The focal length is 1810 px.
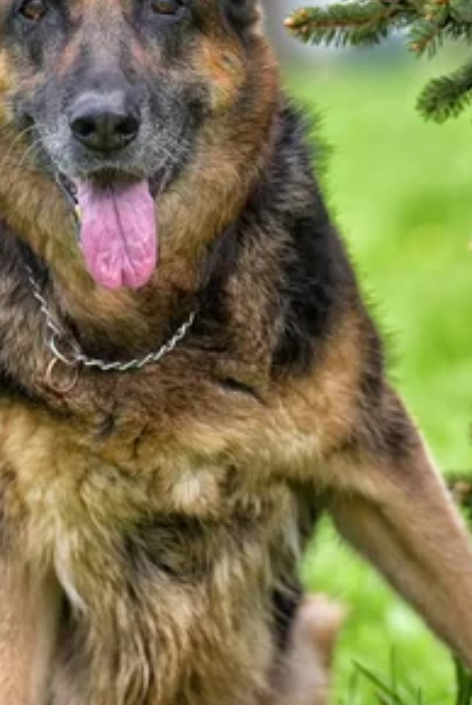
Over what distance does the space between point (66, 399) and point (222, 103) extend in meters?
0.79

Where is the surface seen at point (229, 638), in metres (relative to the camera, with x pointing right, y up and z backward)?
(-0.01, -0.69, -4.41)

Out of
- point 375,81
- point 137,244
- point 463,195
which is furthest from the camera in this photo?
point 375,81

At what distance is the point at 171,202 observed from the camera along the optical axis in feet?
13.7

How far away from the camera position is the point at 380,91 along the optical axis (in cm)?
1911

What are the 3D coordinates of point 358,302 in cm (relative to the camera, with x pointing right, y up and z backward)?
(29, 12, -427)

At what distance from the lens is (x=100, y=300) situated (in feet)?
13.7

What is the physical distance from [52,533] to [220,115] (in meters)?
1.04

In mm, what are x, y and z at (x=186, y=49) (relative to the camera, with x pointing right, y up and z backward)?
(-115, 700, -4155)

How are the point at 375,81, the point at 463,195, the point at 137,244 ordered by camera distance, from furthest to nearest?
the point at 375,81 > the point at 463,195 > the point at 137,244

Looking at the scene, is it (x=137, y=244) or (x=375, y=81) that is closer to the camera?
(x=137, y=244)

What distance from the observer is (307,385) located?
4.07 m

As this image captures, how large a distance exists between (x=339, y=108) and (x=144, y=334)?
1315cm

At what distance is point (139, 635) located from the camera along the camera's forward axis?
14.2 ft

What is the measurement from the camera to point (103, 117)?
3.86m

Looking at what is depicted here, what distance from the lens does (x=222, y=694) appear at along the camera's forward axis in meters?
4.49

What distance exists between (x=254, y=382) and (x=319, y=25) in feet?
2.67

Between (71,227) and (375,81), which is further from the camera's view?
(375,81)

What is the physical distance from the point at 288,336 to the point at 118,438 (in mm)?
449

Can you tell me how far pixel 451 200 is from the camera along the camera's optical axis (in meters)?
11.3

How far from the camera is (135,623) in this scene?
4.31 m

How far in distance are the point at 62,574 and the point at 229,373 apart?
0.62m
